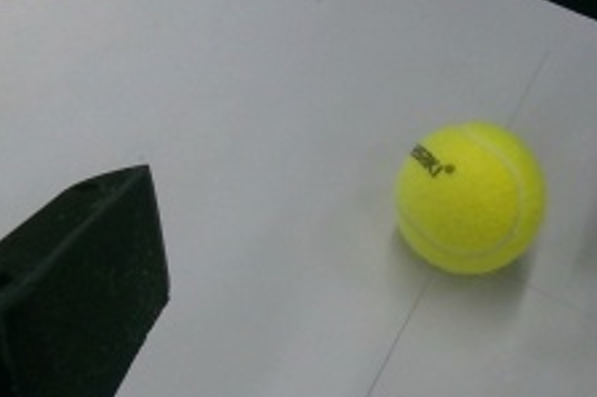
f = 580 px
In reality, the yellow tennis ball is 6 cm wide.
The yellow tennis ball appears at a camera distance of 23 cm.
